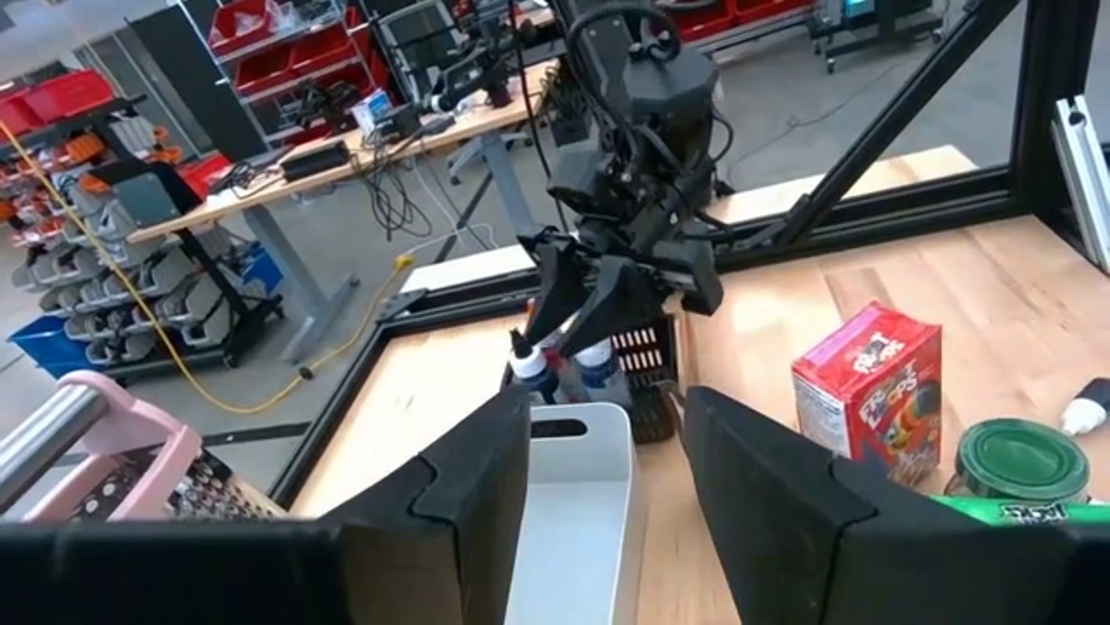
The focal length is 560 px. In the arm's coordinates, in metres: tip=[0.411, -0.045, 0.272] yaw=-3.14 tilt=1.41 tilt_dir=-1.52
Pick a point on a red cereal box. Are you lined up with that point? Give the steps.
Red cereal box: at (869, 374)
Where the gripper would land if it went straight down: below the picture
Error right in the picture: about 0.119 m
Error up in the picture: about 0.158 m
Picture right, in the arm's axes = (cos(yaw), sin(yaw)) = (cos(-3.14), sin(-3.14)) = (-1.000, -0.002)
Picture up, in the arm's axes = (-sin(yaw), cos(yaw)) = (0.002, -1.000)
Move = error right * picture right + error up * picture up = 0.119 * (-1.000, -0.002) + 0.158 * (0.002, -1.000) = (-0.119, -0.158) m
Target = tip + move = (0.411, -0.045) + (-0.119, -0.158) = (0.292, -0.203) m
Length of the move = sqrt((-0.119)^2 + (-0.158)^2) = 0.198 m
Lined up (within 0.02 m)? 0.198 >= 0.02, so no
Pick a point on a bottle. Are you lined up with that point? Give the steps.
Bottle: at (599, 367)
Where the gripper would land if it went straight down: below the picture
Error right in the picture: about -0.032 m
Error up in the picture: about 0.277 m
Picture right, in the arm's axes = (cos(yaw), sin(yaw)) = (cos(-3.14), sin(-3.14)) = (-1.000, -0.002)
Picture up, in the arm's axes = (-sin(yaw), cos(yaw)) = (0.002, -1.000)
Move = error right * picture right + error up * picture up = -0.032 * (-1.000, -0.002) + 0.277 * (0.002, -1.000) = (0.033, -0.277) m
Target = tip + move = (0.411, -0.045) + (0.033, -0.277) = (0.444, -0.322) m
Length of the move = sqrt(0.033^2 + (-0.277)^2) = 0.279 m
Lined up (within 0.02 m)? 0.279 >= 0.02, so no
